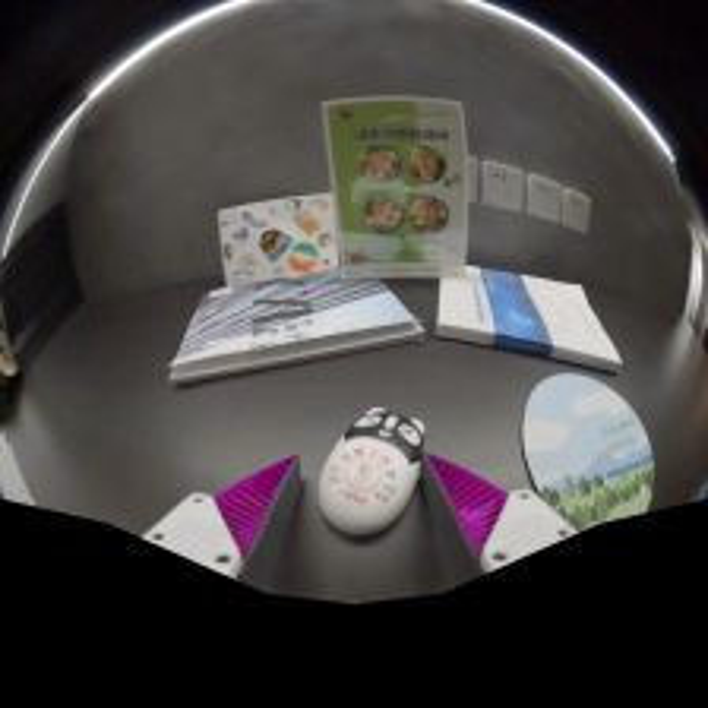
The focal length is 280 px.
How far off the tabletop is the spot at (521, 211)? 0.149 m.
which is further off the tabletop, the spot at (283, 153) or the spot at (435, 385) The spot at (283, 153).
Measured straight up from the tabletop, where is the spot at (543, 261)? 0.051 m.
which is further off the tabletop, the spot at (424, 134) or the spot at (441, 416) The spot at (424, 134).
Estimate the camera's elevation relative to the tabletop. 0.191 m.
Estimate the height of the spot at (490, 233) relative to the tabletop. 0.091 m.
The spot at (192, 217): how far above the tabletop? 0.150 m.
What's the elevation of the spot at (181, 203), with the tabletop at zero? 0.189 m.
